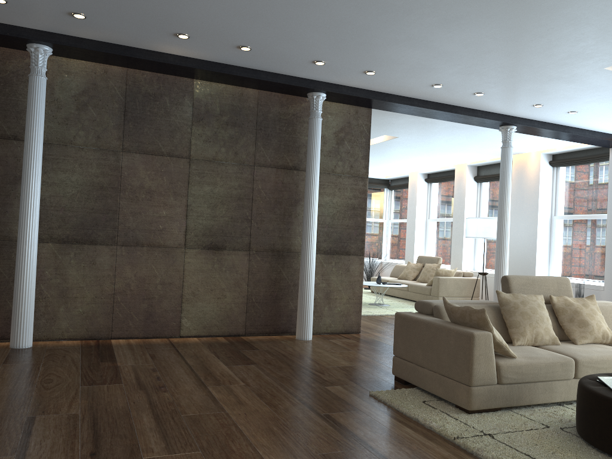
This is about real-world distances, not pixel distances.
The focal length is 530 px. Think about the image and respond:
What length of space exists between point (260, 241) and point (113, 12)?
113 inches

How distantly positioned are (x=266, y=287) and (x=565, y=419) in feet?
11.6

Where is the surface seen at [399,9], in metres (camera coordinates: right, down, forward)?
(0.73, -1.71, 4.12)

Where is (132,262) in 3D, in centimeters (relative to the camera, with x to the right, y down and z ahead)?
(-187, 35, 570)

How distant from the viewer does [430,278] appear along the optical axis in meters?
10.9

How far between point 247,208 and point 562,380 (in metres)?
3.69

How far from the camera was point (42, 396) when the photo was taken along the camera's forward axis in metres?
3.63

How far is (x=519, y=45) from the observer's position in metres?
4.73

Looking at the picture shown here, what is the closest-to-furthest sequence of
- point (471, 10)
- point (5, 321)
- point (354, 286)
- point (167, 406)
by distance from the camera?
point (167, 406) < point (471, 10) < point (5, 321) < point (354, 286)

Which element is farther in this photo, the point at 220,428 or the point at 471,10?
the point at 471,10

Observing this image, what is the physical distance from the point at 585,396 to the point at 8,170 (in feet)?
17.4

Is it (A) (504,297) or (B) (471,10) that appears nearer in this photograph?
(B) (471,10)

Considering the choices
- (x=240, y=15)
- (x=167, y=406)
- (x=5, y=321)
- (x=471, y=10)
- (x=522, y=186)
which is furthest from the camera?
(x=522, y=186)

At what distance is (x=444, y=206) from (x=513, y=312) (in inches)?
344

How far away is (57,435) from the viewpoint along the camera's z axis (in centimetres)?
297

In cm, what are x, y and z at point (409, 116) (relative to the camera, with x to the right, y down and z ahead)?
(148, -161, 757)

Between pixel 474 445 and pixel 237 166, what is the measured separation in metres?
4.06

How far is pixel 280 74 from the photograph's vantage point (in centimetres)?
590

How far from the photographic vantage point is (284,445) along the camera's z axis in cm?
300

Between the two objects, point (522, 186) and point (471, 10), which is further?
point (522, 186)

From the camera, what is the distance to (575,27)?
4294 millimetres

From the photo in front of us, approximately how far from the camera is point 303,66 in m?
5.61

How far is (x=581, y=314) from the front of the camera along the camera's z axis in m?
4.68
